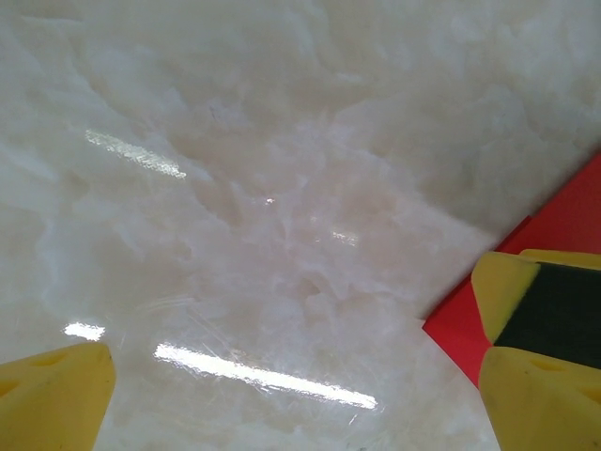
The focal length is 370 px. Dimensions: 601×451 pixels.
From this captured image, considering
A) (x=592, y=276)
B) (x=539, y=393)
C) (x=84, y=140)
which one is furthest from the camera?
(x=84, y=140)

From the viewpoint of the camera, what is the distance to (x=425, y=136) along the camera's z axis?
19.6 cm

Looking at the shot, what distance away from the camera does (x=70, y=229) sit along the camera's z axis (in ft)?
0.554

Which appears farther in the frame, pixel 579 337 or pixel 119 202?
pixel 119 202

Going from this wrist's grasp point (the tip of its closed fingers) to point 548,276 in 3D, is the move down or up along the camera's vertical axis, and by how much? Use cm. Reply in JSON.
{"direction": "up", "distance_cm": 1.9}

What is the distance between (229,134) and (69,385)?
126 millimetres

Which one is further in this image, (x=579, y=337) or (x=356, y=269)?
(x=356, y=269)

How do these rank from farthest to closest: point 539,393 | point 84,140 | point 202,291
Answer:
point 202,291
point 84,140
point 539,393

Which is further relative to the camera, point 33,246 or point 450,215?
point 450,215

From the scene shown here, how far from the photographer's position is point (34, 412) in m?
0.068

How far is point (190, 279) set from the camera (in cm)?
18.4

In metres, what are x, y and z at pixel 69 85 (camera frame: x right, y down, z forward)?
(-0.098, -0.062, 0.158)

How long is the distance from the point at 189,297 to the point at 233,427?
3.18 inches

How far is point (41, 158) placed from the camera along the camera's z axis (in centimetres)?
16.1

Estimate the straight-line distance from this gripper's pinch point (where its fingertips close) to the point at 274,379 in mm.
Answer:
121

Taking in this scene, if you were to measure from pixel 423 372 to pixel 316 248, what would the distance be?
0.347 ft

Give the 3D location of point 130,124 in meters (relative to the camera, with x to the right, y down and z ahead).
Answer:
(-0.074, -0.047, 0.166)

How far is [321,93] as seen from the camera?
18.1 cm

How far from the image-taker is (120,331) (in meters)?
0.182

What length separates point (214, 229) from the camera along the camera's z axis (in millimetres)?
182

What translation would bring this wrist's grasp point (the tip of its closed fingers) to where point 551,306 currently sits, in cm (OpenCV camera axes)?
(8.0, -1.0, 2.1)

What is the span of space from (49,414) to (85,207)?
0.117m

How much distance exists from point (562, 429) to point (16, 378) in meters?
0.105

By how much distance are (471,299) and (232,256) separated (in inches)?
5.53

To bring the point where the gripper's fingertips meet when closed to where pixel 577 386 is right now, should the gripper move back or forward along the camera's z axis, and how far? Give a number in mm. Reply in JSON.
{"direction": "back", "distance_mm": 24}

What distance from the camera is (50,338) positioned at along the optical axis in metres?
0.175

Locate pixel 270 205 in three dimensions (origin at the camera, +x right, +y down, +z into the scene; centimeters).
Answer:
(-1.2, -1.2, 18.6)
